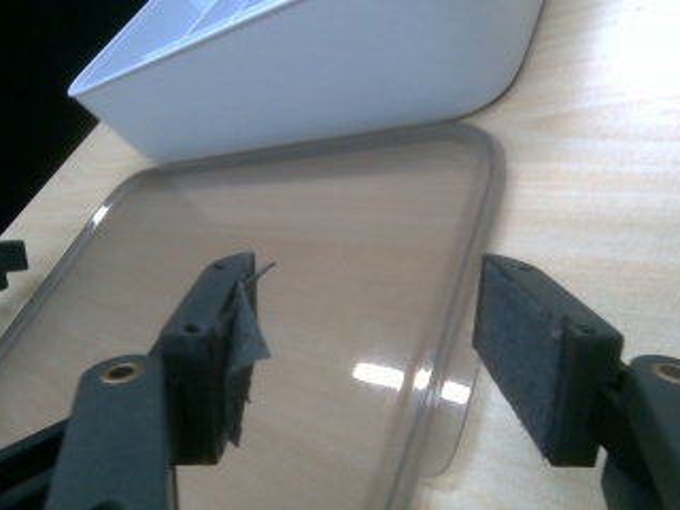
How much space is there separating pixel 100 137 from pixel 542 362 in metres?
0.552

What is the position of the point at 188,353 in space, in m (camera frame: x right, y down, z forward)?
(-0.023, 0.015, 0.070)

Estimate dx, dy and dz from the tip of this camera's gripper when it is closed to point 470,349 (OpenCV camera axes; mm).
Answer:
(37, 24, 38)

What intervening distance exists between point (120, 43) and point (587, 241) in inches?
14.01

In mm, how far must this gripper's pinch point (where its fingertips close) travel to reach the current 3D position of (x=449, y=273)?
69

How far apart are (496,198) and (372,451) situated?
0.103 m

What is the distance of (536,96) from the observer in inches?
7.90

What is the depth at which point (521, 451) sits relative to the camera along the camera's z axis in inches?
5.00

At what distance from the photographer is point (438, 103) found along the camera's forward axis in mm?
213

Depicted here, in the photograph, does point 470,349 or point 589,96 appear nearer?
point 470,349

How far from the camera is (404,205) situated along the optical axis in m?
0.203

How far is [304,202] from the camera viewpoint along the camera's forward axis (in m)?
0.240

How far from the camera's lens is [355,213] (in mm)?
216

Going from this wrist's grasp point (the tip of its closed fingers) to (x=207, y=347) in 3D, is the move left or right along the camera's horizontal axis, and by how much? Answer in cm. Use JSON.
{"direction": "left", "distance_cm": 2.5}

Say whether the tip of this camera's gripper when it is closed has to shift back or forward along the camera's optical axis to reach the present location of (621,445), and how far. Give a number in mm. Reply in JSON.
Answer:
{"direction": "back", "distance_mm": 48}

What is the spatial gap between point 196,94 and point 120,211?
141 mm

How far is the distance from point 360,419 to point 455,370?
0.118 feet

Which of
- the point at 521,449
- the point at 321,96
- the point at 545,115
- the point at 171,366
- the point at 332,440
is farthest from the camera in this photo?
the point at 321,96

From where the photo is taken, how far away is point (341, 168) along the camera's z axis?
24.1 centimetres

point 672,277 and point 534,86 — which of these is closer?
point 672,277

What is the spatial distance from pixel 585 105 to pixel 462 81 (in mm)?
49

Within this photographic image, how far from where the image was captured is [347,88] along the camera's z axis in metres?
0.223

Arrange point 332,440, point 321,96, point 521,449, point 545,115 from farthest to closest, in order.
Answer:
point 321,96 → point 545,115 → point 332,440 → point 521,449

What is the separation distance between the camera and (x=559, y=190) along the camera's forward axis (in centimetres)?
16.8

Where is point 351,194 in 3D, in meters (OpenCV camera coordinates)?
(0.006, -0.030, 0.226)

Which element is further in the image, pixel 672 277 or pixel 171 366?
pixel 672 277

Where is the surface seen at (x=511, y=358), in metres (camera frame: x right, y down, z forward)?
(0.032, 0.019, 0.088)
